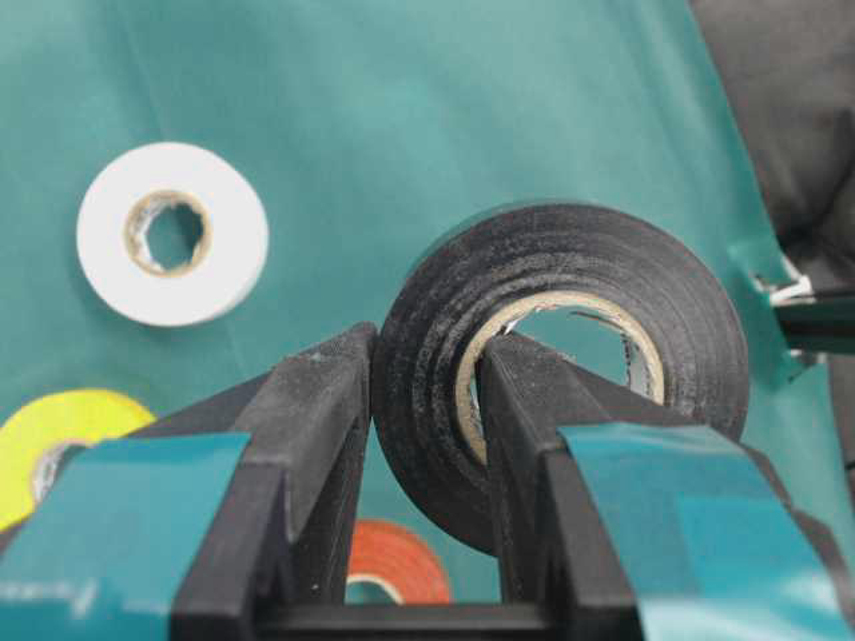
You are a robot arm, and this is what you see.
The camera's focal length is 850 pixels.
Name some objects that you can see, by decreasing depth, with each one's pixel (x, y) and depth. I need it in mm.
white tape roll: [116, 210], 364 mm
yellow tape roll: [50, 423], 360 mm
red tape roll: [384, 553], 357 mm

